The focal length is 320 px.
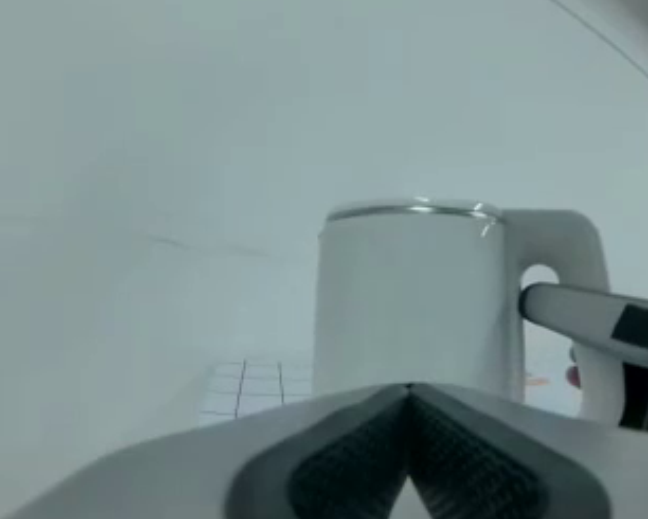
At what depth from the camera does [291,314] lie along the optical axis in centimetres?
67.4

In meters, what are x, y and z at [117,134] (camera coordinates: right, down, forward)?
(-0.424, -0.236, 0.590)

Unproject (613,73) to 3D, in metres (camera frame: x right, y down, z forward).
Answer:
(1.057, -0.709, 0.764)

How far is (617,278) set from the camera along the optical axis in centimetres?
83.7

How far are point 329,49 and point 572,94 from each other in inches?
31.39

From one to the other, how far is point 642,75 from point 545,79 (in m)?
0.720

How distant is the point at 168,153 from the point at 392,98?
49.3 cm

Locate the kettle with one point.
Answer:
(403, 303)

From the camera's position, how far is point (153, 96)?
59.2 centimetres

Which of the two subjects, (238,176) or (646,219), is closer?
(238,176)

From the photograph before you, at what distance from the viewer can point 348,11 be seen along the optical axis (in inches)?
24.62

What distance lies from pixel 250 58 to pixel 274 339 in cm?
58.8

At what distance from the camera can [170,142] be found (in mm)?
609

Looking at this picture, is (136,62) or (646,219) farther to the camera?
(646,219)

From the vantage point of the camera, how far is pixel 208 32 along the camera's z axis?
1.941ft

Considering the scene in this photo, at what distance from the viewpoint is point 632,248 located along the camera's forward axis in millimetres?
844

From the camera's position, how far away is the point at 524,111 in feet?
2.360
